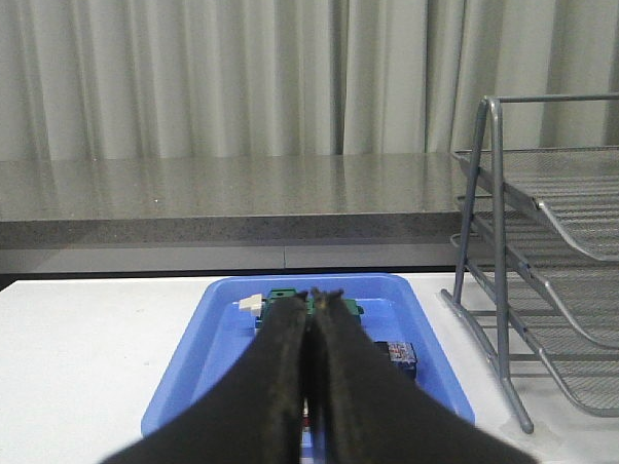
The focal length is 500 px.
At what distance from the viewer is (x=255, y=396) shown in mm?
74

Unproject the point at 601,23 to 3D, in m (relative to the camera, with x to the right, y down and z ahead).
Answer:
(0.673, -0.483, 1.159)

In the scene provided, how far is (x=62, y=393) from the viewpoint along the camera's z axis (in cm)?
50.3

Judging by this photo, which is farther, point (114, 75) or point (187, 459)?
point (114, 75)

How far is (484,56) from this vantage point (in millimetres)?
1202

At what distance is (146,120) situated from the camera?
135.1cm

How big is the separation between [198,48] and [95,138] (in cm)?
37.6

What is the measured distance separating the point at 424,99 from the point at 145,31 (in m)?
0.72

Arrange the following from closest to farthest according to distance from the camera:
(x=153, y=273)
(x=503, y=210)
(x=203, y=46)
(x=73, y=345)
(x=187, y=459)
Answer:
(x=187, y=459), (x=503, y=210), (x=73, y=345), (x=153, y=273), (x=203, y=46)

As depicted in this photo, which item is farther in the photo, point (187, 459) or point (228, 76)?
point (228, 76)

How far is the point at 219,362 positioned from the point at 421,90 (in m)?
0.90

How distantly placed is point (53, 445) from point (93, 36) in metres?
1.10

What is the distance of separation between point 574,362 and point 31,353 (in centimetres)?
57.7

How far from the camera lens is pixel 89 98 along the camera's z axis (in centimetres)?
130.9

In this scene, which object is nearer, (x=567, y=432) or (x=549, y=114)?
(x=567, y=432)

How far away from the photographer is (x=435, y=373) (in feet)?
1.52

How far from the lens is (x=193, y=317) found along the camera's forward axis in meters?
0.58

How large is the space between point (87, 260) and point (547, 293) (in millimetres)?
665

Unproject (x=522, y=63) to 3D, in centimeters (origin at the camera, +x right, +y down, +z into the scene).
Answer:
(51.0, -40.4, 120.2)

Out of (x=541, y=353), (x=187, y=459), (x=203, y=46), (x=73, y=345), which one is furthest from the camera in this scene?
(x=203, y=46)

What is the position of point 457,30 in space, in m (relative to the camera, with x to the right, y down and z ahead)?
(0.342, -0.468, 1.160)

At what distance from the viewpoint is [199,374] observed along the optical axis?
514 mm

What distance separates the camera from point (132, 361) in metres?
0.56
